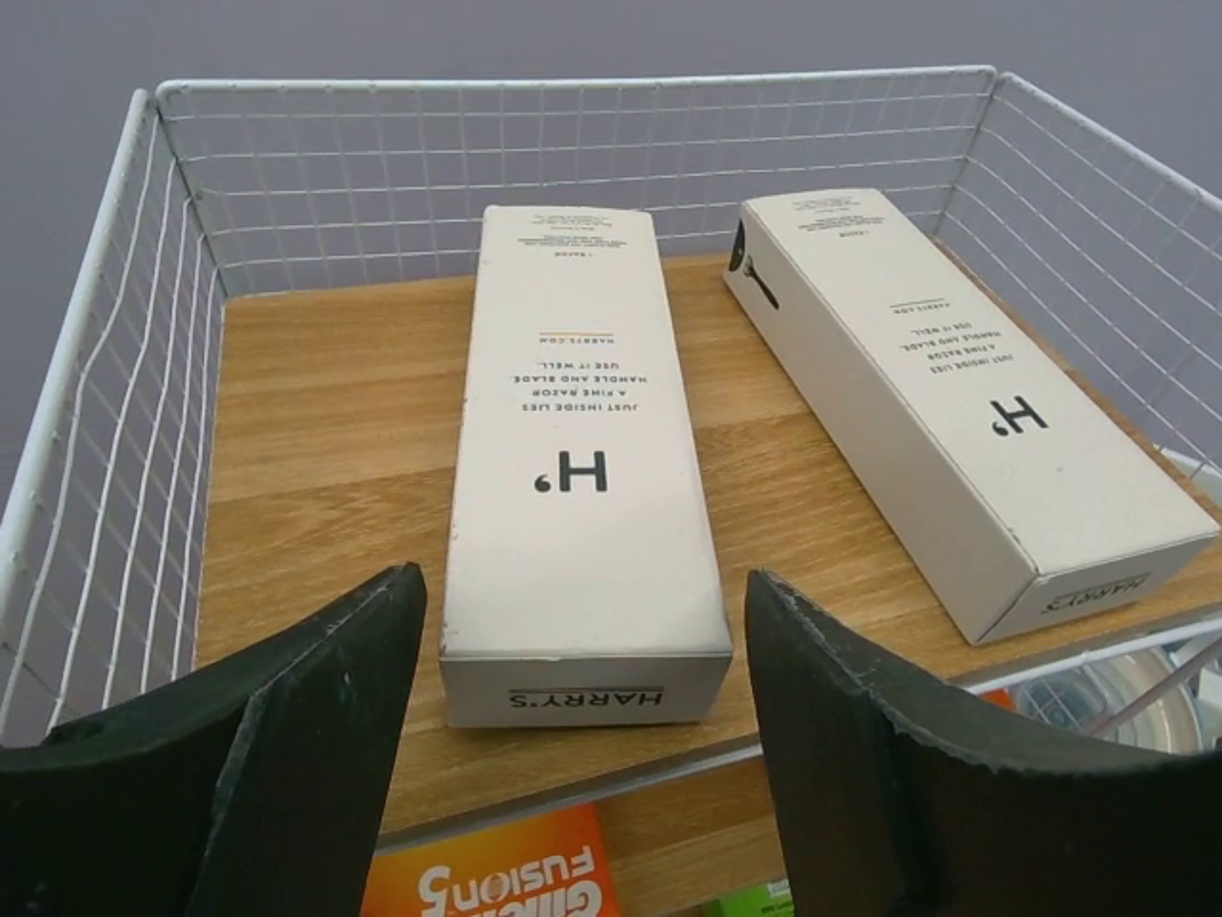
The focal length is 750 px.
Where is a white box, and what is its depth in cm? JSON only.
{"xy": [583, 583], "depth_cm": 14.6}
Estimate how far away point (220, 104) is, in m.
0.216
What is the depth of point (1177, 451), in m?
0.241
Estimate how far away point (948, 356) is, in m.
0.210
